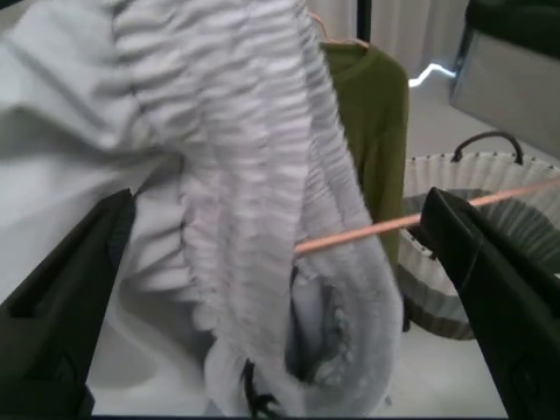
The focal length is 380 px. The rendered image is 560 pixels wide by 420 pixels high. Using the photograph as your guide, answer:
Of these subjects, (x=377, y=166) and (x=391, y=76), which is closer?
(x=391, y=76)

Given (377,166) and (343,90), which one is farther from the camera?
(377,166)

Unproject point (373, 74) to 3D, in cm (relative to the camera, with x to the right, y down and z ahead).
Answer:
(11.9, -17.3, 49.3)

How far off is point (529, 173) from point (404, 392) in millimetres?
669

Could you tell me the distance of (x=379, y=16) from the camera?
1470 millimetres

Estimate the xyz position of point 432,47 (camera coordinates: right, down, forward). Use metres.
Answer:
(0.699, -0.753, 1.806)

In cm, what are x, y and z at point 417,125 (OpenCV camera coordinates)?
(59.8, -37.2, 171.7)

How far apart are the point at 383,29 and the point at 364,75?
1.189 meters

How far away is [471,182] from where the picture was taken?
104.8cm

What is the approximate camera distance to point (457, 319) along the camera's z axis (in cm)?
101.7

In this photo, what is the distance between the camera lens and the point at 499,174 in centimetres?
100.1

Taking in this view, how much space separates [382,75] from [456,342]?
95.9 centimetres

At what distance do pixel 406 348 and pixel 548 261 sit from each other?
1.442ft

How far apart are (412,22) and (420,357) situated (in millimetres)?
1301

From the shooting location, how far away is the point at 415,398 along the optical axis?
108.1cm

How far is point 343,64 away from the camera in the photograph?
1.639ft

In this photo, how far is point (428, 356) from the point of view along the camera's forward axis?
114.7 centimetres

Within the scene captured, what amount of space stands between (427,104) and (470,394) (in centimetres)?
124.5

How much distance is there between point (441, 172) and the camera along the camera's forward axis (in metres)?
1.027

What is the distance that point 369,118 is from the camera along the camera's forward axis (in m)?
0.546
